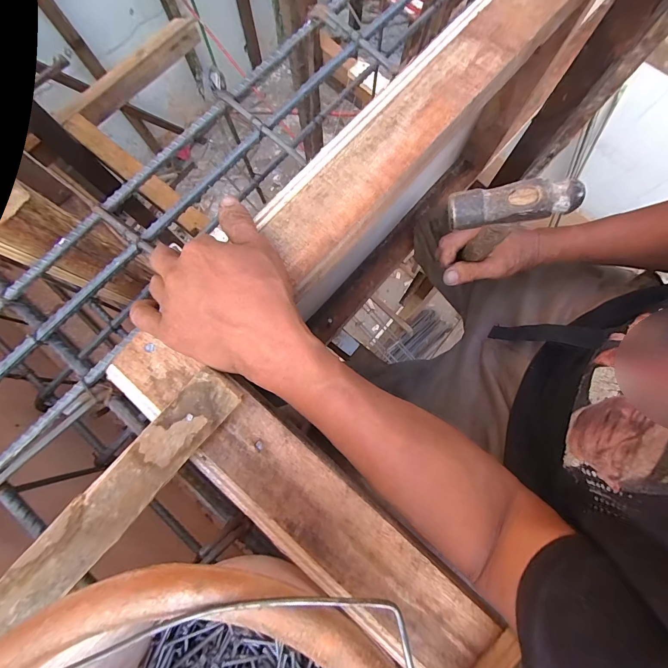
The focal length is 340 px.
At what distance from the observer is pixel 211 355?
251mm

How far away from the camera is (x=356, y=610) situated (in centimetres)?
25.0

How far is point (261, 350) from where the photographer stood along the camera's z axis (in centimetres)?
23.5

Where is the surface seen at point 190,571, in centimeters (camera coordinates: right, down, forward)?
(-6.6, 11.0, 15.9)

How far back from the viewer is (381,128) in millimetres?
314

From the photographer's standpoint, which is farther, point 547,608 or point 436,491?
point 436,491

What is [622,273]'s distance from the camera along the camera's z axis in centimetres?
43.6

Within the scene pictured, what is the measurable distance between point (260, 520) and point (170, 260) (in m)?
0.206

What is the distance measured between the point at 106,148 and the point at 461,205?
0.893 meters

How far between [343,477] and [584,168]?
2.593 meters

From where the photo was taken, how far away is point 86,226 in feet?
1.157

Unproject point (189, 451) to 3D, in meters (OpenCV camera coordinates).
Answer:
(-0.105, 0.085, 0.247)

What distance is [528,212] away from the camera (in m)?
0.221

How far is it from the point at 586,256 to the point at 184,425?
0.453m

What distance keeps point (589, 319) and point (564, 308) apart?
0.042 meters

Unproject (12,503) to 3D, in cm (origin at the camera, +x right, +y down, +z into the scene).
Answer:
(-29.1, 15.4, 31.0)

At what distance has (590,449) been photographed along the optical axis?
0.221 m

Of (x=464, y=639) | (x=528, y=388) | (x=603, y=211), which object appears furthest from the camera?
(x=603, y=211)

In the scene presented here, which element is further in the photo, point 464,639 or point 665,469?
point 464,639

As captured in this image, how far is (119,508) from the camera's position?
0.803 ft

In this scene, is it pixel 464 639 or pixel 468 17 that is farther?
pixel 468 17

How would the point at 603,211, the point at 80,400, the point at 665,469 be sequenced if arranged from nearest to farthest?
the point at 665,469
the point at 80,400
the point at 603,211

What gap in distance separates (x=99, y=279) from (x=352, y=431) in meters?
0.287
